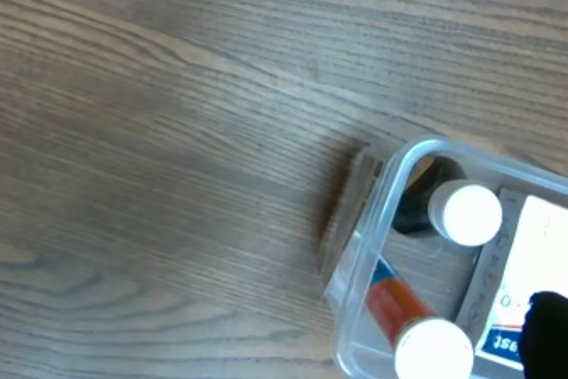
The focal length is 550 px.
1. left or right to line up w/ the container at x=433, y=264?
right
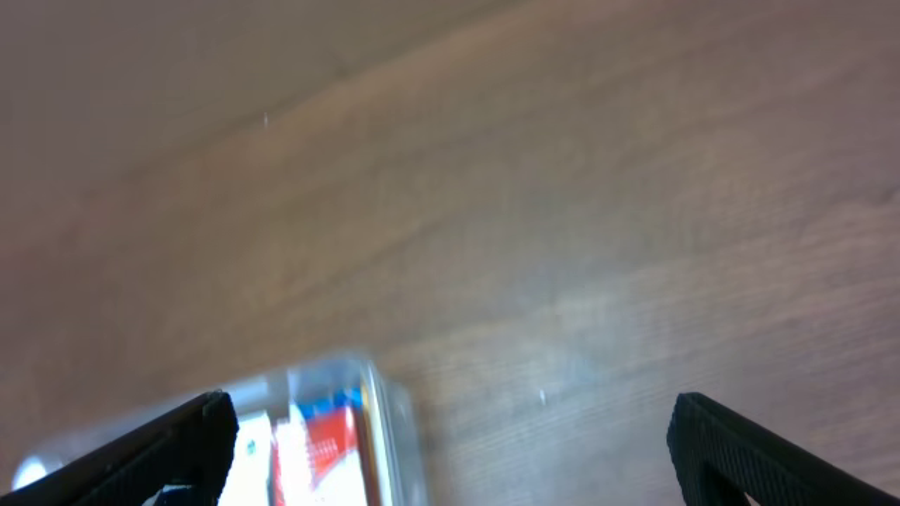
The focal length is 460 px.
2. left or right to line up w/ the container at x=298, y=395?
left
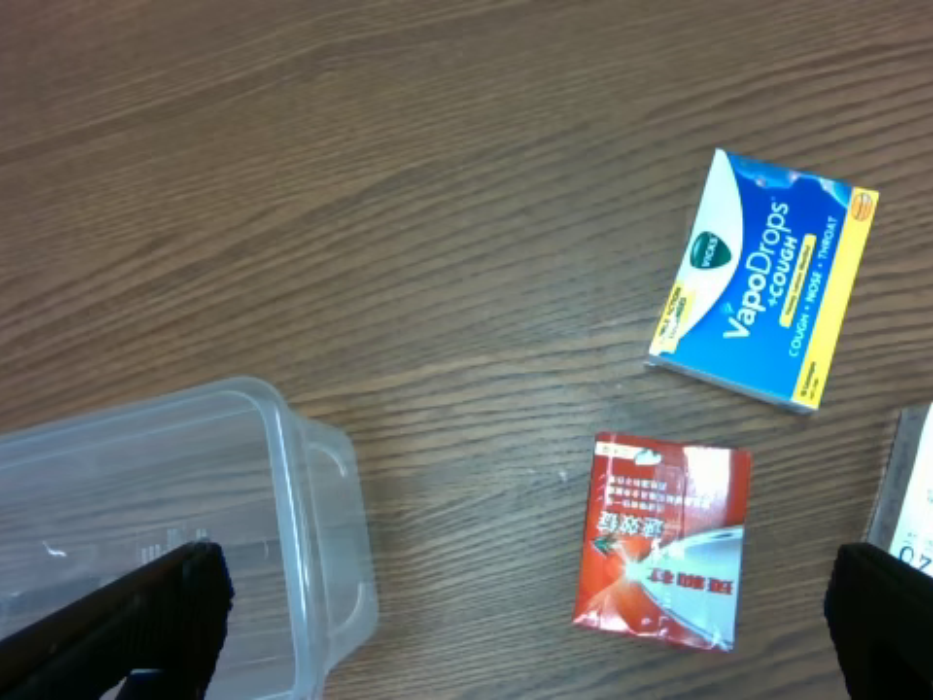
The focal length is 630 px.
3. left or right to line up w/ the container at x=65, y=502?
left
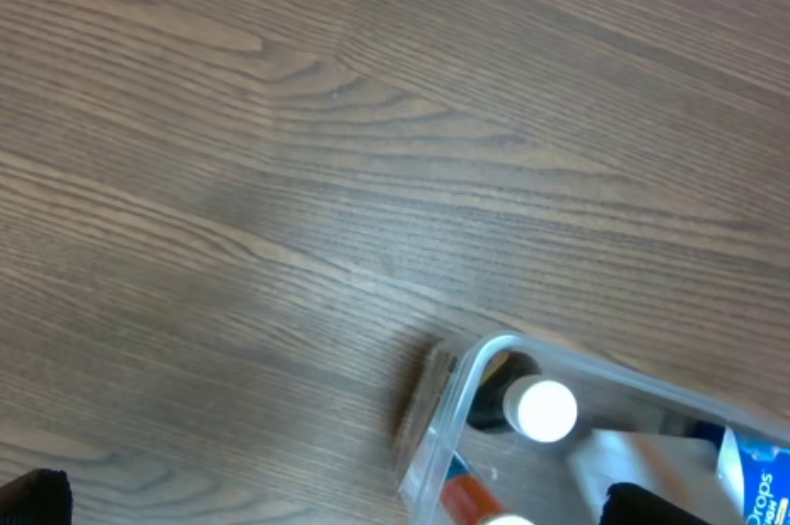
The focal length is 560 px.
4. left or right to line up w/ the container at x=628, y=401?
right
